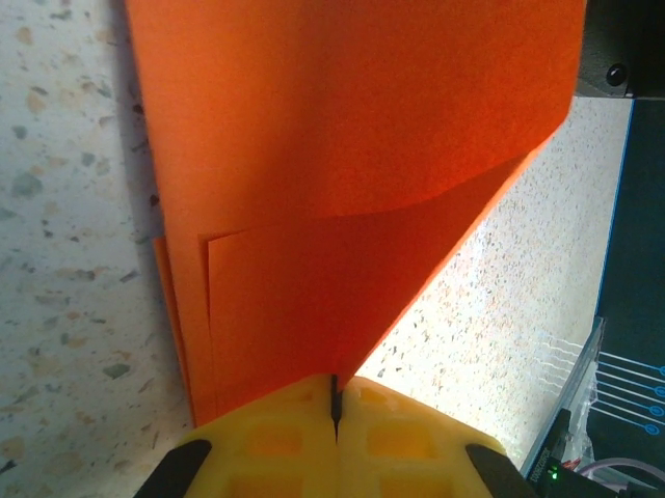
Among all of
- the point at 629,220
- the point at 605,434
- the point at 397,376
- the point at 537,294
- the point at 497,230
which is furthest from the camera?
the point at 605,434

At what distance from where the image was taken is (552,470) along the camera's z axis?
403mm

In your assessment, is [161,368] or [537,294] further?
[537,294]

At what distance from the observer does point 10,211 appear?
0.058 meters

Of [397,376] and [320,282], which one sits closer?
[320,282]

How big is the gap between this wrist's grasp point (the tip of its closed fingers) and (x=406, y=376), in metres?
0.075

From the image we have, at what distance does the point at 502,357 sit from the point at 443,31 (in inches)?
8.65

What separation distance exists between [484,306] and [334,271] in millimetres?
141

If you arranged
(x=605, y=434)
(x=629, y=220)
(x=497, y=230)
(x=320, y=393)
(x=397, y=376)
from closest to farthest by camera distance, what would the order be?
(x=320, y=393), (x=397, y=376), (x=497, y=230), (x=629, y=220), (x=605, y=434)

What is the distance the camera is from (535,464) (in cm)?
40.5

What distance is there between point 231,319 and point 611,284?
0.679m

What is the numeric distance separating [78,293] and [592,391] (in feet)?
2.595

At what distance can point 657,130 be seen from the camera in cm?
51.5

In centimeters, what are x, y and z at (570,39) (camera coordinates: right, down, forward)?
(5.0, -4.4, 8.5)

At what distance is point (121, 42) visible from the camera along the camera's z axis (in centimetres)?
6.4

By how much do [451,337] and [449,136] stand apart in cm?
11.8

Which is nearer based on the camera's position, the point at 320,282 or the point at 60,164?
the point at 60,164

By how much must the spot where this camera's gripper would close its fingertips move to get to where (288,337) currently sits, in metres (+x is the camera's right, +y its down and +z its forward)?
(-0.012, -0.013, 0.004)

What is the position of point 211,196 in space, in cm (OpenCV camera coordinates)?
(-2.3, -1.0, 7.8)

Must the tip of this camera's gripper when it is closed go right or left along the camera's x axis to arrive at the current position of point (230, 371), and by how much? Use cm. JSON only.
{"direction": "left", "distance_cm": 2.4}

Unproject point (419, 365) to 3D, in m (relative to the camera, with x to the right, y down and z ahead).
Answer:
(0.036, 0.048, 0.167)

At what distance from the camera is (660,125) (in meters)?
0.510

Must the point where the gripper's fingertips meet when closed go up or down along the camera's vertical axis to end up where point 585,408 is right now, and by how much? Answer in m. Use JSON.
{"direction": "down", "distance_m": 0.221}

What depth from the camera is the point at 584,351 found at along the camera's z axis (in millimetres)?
534

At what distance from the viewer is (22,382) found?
0.062 metres

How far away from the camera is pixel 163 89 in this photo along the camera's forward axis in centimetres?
6.8
